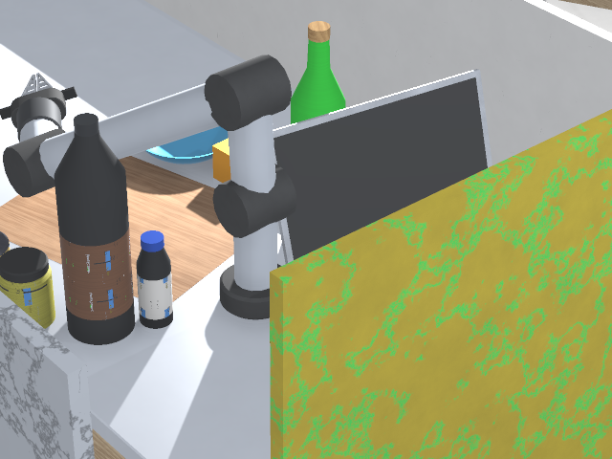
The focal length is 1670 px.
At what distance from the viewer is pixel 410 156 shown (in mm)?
2301

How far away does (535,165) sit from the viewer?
5.758ft

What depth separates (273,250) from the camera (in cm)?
217.4

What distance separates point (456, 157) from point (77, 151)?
1.915 feet

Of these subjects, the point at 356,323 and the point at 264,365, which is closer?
the point at 356,323

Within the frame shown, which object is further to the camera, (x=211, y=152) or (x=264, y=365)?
(x=211, y=152)

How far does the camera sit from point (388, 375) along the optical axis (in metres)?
1.747

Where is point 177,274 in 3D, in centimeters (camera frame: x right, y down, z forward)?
(-17.6, 6.2, 228.1)

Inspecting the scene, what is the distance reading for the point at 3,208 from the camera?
241.3 cm

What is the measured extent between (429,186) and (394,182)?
0.060m

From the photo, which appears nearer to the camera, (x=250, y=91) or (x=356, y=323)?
(x=356, y=323)

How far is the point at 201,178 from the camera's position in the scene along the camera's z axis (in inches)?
97.90

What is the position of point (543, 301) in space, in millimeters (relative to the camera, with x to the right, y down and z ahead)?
(268, 81, 1884)

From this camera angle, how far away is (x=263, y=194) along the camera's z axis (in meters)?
2.113

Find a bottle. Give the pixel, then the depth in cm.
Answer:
(95, 237), 205.9 cm

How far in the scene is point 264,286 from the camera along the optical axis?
219.3 cm

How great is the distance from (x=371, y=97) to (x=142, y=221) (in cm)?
50.4

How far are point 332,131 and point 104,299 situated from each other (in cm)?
38.3
